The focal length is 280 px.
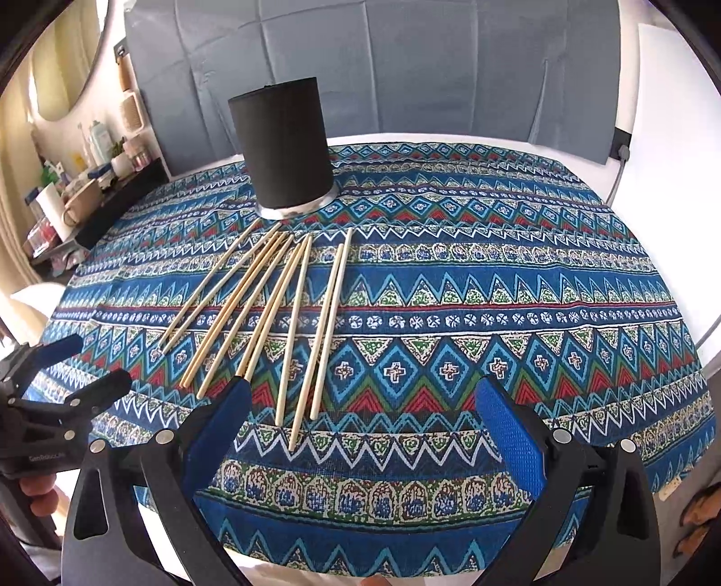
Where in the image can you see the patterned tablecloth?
(496,316)

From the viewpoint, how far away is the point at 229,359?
20.0 centimetres

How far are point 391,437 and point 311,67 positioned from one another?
606 mm

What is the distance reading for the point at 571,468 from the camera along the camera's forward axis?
4.8 cm

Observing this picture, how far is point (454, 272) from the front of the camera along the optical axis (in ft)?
0.78

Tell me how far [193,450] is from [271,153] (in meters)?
0.30

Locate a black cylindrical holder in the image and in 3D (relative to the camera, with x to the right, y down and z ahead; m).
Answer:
[284,149], at (-0.084, -0.167, 0.267)

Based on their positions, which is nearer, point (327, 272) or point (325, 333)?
point (325, 333)

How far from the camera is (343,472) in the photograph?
0.458 feet

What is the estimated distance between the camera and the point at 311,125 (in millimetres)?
265

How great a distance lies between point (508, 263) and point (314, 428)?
222 millimetres

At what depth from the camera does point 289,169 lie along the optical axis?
0.29m

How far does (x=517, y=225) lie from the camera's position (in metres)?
0.28

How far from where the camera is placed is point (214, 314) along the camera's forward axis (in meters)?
0.23

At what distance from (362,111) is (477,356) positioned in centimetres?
52.2

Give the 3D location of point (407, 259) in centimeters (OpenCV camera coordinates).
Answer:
(4.3, -3.8, 25.4)

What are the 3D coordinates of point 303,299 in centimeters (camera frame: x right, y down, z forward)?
(-4.8, -0.1, 23.4)

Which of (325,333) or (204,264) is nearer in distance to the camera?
(325,333)

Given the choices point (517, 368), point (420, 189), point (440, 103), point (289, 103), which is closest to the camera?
point (517, 368)
